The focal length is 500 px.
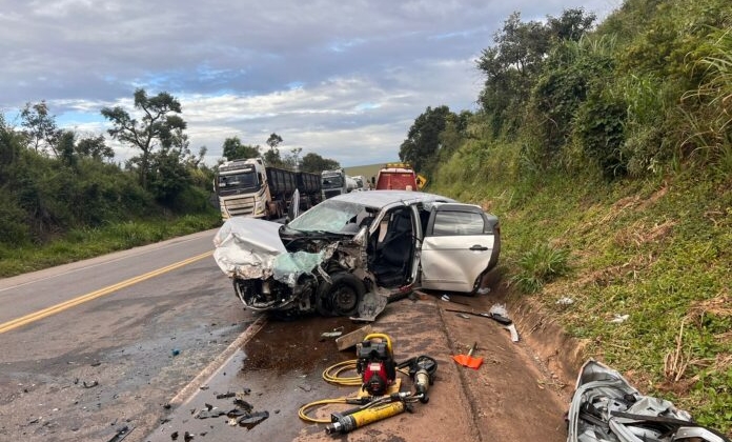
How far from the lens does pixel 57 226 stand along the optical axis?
2066 centimetres

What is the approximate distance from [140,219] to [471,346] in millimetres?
26629

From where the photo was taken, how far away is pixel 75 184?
23.1m

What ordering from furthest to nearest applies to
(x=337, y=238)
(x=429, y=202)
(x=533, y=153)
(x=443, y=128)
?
(x=443, y=128)
(x=533, y=153)
(x=429, y=202)
(x=337, y=238)

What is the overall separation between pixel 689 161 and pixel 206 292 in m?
7.64

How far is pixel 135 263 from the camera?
1351 centimetres

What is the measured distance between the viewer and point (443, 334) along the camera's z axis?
5.74 metres

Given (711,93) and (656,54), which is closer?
(711,93)

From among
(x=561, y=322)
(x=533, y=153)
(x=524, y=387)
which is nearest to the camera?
(x=524, y=387)

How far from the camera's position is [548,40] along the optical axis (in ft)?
57.6

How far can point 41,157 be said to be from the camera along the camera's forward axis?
22.8 metres

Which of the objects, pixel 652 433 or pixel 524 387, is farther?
pixel 524 387

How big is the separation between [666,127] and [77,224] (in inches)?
898

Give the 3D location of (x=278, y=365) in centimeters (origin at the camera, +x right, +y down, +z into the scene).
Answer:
(-90, 148, 510)

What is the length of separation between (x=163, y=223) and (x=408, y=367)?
27101mm

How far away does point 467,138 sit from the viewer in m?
30.9

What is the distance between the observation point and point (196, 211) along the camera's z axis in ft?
115

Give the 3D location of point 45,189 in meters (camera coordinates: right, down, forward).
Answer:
(-13.31, -1.29, 20.69)

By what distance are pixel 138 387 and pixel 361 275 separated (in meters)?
2.99

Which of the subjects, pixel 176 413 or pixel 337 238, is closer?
pixel 176 413

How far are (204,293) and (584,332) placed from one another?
20.0 ft

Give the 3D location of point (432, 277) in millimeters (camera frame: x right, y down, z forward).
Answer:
(984, 829, 7332)

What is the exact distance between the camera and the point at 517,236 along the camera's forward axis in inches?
416
